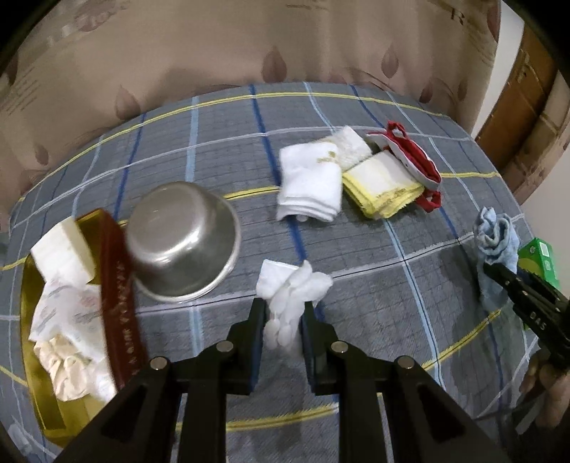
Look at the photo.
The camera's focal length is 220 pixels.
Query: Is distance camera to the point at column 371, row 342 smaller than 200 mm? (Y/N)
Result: Y
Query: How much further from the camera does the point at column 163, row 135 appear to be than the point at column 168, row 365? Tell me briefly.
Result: I'd say 219 mm.
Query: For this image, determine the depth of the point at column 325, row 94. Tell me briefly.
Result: 334 mm, roughly.
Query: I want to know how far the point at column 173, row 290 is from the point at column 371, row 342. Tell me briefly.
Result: The distance is about 176 mm.
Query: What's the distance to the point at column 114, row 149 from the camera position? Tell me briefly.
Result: About 272 mm.
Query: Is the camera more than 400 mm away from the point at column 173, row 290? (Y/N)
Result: N
